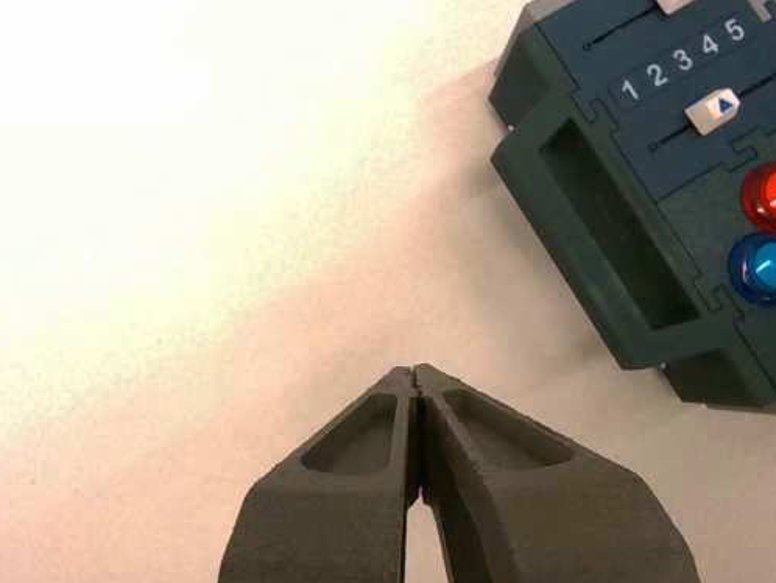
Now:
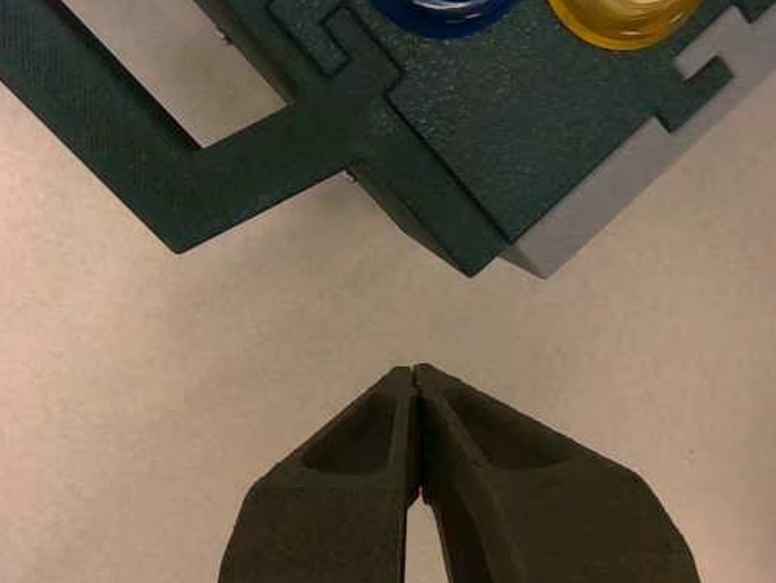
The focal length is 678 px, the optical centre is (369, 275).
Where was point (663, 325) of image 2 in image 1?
out of view
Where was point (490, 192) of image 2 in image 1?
[774, 372]
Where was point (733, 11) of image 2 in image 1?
out of view
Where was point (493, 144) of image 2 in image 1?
out of view
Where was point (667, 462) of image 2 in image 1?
out of view
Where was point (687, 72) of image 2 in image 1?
out of view
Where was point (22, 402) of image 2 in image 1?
hidden
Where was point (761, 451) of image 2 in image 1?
out of view
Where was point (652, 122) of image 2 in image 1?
out of view
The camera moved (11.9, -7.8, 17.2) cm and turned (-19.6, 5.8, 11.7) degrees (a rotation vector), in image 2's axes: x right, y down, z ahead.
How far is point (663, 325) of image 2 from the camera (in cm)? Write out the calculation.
In image 1: out of view, so can't triangulate
Depth ≈ 23.4 cm
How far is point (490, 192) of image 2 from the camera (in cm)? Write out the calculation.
In image 1: (774, 372)
Lens distortion: small
With the camera's turn undone = (774, 372) rotated by (19.6, -5.8, -11.7) degrees = (683, 64)
Disparity in x = 683 - 490 = 193 px
Pixels from centre = 683 - 369 = 314 px
Depth = (focal length · move right - pixels from centre · move ahead) / disparity = (678 · 11.9 - 314 · 17.2) / 193 = (8068.2 - 5400.8) / 193 = 2667.4 / 193 = 13.8 cm
